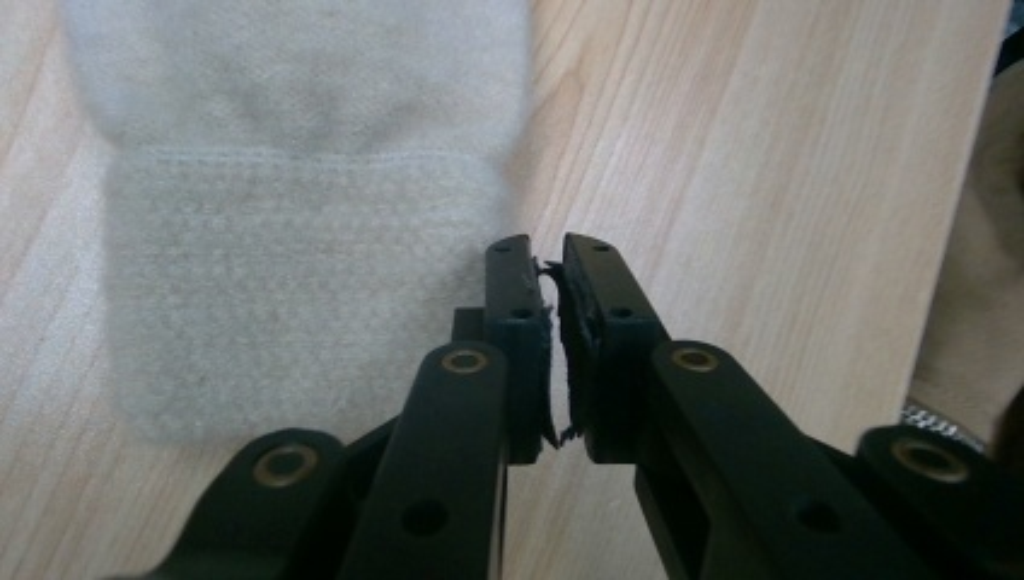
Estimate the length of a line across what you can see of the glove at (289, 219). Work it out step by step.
Real span ≈ 7.8 cm
Edge pixels: (107, 219), (505, 219)
Apparent span = 505 - 107 = 398 px
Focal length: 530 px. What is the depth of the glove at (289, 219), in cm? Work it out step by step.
Depth = focal length * real span / apparent span = 530 * 7.8 / 398 = 10.4 cm
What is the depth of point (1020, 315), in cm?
16.1
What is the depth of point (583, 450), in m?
0.124
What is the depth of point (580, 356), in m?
0.086
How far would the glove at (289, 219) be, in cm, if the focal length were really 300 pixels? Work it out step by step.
Depth = focal length * real span / apparent span = 300 * 7.8 / 398 = 5.9 cm
